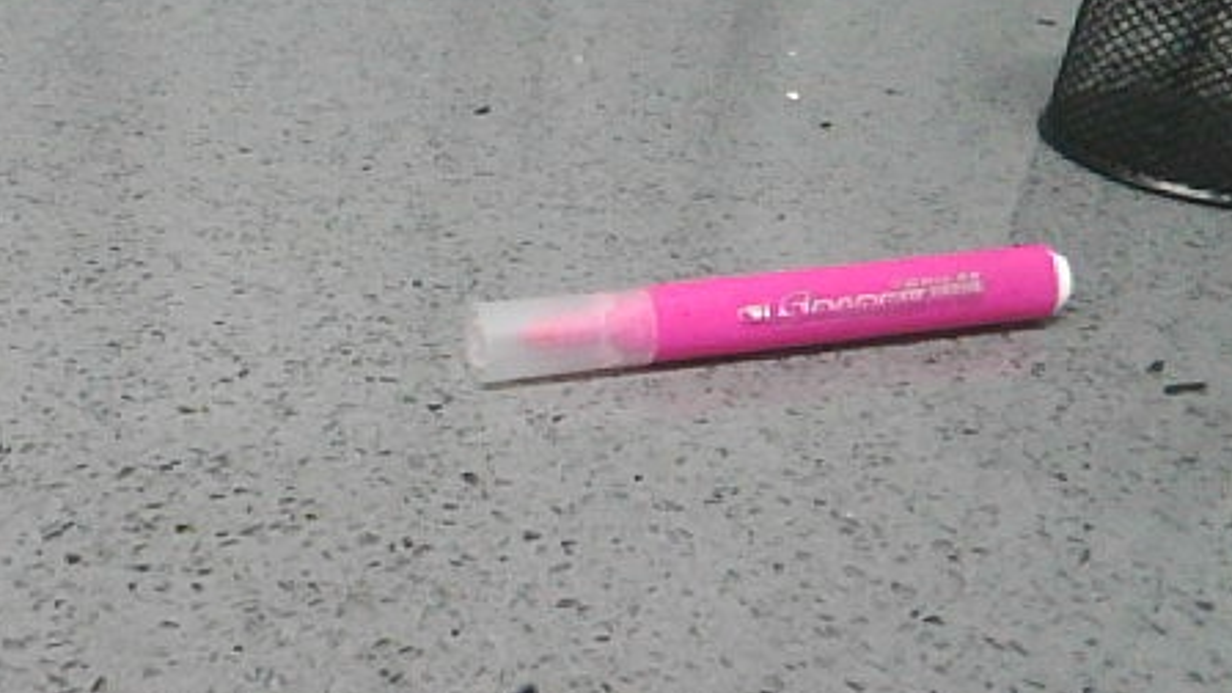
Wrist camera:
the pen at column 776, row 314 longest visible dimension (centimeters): 13
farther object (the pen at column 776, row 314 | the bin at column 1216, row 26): bin
